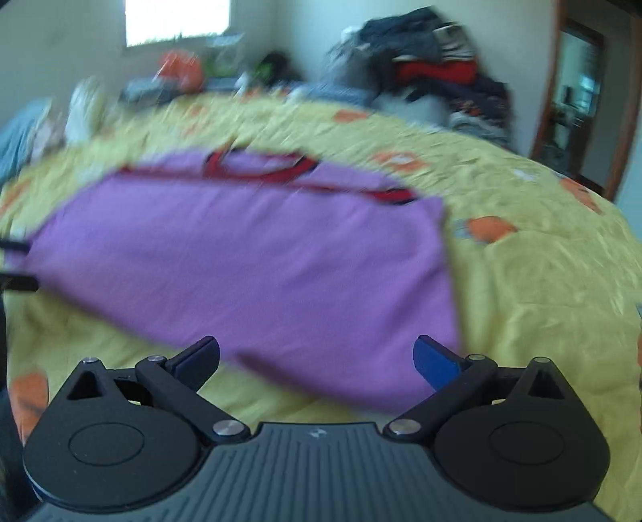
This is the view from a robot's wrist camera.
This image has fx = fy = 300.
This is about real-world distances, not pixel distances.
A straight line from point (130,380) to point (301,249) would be 19 cm long.
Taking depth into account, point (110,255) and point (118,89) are 238 cm apart.
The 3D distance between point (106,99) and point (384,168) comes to 95 cm.
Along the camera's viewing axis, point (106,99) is 70 cm out.
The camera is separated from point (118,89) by 163 cm.
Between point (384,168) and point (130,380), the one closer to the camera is point (130,380).
